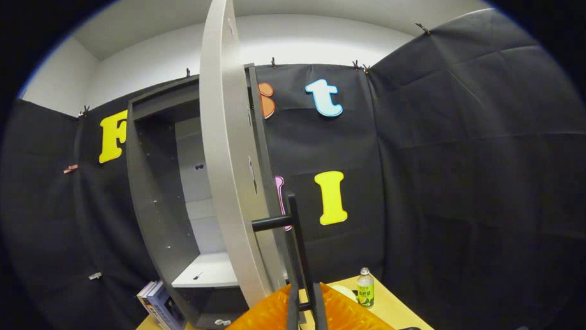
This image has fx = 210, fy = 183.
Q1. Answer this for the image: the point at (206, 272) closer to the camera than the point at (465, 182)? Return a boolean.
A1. true

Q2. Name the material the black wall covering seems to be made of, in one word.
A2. Fabric

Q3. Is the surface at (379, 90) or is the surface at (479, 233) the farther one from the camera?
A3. Depth comparison of the surface at (379, 90) and the surface at (479, 233): the farther is the surface at (379, 90).

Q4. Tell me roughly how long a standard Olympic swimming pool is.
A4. A standard Olympic swimming pool is 50 metres long.

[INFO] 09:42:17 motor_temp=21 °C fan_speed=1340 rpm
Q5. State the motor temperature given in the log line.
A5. The motor temperature is 21 °C.

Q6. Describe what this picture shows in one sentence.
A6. A wide-angle view shows a tall grey cabinet with its door open, in front of black sheets decorated with colourful letters, with a small bottle on a table nearby.

